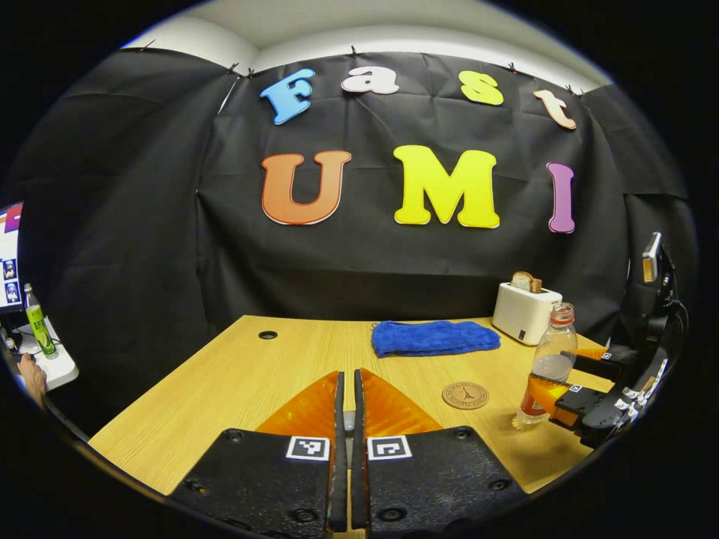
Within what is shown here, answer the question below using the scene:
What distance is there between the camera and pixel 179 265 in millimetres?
661

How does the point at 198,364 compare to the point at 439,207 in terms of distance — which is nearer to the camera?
the point at 198,364

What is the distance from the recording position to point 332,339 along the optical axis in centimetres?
60.8

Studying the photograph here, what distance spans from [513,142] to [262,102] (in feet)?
3.352

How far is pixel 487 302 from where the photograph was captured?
2.381ft

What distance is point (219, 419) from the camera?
24.5 cm

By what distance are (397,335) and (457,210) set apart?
1.520 feet

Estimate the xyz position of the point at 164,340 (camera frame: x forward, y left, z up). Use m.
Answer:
(0.580, 0.662, -0.271)

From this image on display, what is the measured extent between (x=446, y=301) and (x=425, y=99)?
0.841 metres

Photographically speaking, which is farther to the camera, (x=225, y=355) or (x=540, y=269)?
(x=540, y=269)

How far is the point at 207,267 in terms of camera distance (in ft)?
2.476

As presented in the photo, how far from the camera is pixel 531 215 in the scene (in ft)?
2.112

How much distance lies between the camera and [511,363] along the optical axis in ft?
1.465

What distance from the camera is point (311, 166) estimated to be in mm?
740

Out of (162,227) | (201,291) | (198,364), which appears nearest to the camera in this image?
(198,364)

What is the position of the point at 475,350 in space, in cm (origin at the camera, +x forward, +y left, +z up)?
(52.8, -29.9, -23.3)

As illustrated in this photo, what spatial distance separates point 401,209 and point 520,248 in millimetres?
430

